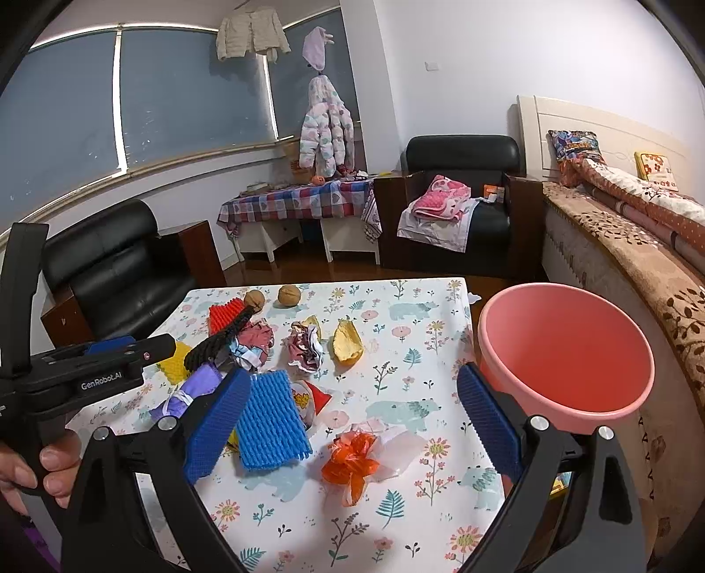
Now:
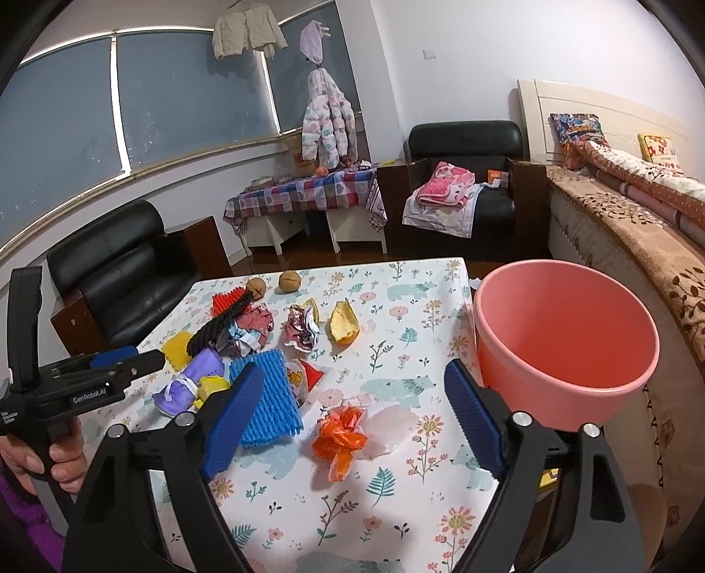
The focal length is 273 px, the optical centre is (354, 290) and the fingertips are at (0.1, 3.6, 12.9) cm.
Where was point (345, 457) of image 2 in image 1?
[357, 483]
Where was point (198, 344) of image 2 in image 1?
[198, 359]
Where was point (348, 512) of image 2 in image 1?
[359, 534]
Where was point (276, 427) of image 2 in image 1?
[285, 451]
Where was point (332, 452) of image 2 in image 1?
[343, 477]
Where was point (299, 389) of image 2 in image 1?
[305, 412]
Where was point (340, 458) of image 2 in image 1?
[353, 483]
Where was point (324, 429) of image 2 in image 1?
[336, 456]
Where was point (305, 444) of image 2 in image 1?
[312, 467]
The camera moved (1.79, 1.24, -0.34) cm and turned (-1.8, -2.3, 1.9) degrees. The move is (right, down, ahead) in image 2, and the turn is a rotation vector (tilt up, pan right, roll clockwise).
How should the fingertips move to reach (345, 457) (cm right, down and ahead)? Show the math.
Same point in image 1: (357, 483)
Lens distortion: too large to triangulate
Estimated depth ≈ 14.9 cm
Right of the camera ≈ -0.6 cm
Down from the camera ≈ 10.6 cm
From the fingertips = (right, down, depth) − fingertips = (-0.6, 10.6, 14.9) − (0.1, 3.6, 12.9) = (-0.7, 7.0, 2.0) cm
Between the fingers? no
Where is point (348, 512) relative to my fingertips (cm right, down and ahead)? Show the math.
Same point in image 1: (359, 534)
Lens distortion: too large to triangulate
Estimated depth ≈ 13.5 cm
Right of the camera ≈ -0.3 cm
Down from the camera ≈ 14.6 cm
From the fingertips = (right, down, depth) − fingertips = (-0.3, 14.6, 13.5) − (0.1, 3.6, 12.9) = (-0.4, 11.0, 0.6) cm
Between the fingers? no
